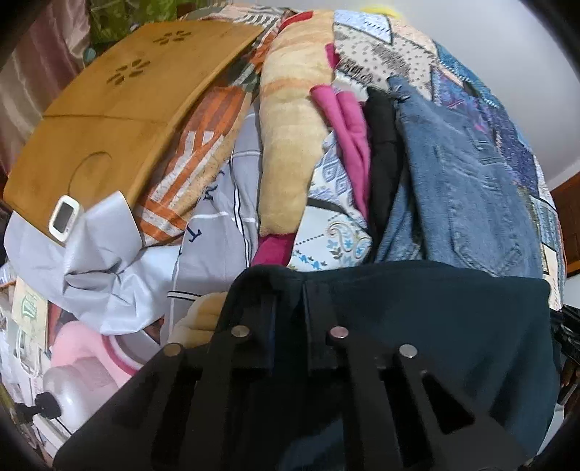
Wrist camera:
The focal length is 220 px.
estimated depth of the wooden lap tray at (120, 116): 0.18 metres
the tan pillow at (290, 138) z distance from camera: 0.19 metres
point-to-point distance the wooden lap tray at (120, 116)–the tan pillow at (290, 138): 0.22 metres
